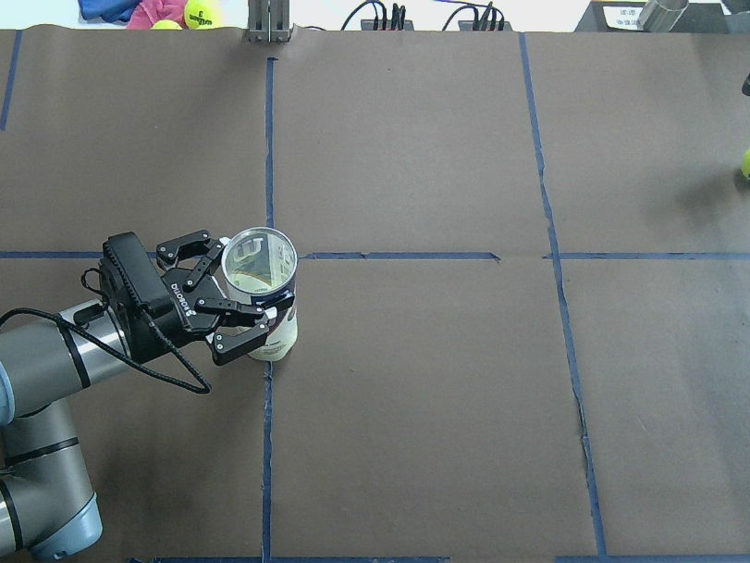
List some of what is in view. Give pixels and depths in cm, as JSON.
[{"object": "aluminium frame post", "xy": [267, 19], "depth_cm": 98.9}, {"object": "small metal cup", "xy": [656, 15], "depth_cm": 107.3}, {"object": "blue cloth", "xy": [111, 11], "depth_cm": 117.5}, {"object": "yellow spare tennis ball", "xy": [198, 14], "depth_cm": 111.8}]
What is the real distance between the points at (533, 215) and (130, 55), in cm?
66.5
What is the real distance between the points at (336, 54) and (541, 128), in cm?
33.7
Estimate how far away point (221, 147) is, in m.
0.96
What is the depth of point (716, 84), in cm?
100.9
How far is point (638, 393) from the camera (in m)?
0.83
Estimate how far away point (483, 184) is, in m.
0.94
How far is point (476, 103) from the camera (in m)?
0.99
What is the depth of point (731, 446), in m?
0.81
